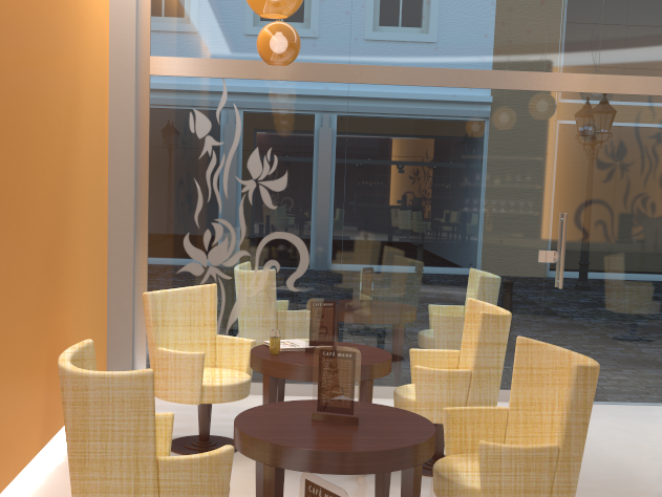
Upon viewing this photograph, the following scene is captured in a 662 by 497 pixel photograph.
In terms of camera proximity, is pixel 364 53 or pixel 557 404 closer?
pixel 557 404

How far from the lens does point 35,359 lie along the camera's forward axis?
520 centimetres

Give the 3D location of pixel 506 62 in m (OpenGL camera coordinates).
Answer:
(1.37, 1.45, -7.38)

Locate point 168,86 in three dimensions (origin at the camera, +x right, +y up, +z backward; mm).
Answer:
(-1261, 1252, -7282)

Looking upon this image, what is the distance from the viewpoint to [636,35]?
24.3 ft

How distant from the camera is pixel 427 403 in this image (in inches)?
211

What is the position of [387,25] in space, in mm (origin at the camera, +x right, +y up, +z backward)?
(437, 1720, -7327)

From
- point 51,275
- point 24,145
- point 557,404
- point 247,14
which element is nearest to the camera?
point 557,404

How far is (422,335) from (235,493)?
284cm

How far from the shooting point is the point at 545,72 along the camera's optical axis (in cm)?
739

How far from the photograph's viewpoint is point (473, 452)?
4382mm

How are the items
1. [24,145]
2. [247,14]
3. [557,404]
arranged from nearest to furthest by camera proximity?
[557,404], [24,145], [247,14]

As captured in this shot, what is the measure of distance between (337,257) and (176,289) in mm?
1696

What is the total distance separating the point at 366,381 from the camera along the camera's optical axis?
536cm

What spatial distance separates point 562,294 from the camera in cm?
753

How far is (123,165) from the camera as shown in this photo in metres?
7.22

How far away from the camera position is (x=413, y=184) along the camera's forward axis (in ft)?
24.3

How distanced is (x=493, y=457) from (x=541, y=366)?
733 millimetres

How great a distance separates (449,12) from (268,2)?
10.5ft

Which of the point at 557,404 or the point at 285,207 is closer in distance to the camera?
the point at 557,404

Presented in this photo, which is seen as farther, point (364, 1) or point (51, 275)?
point (364, 1)

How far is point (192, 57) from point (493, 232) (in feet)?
8.96

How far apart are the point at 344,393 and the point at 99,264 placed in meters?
3.50
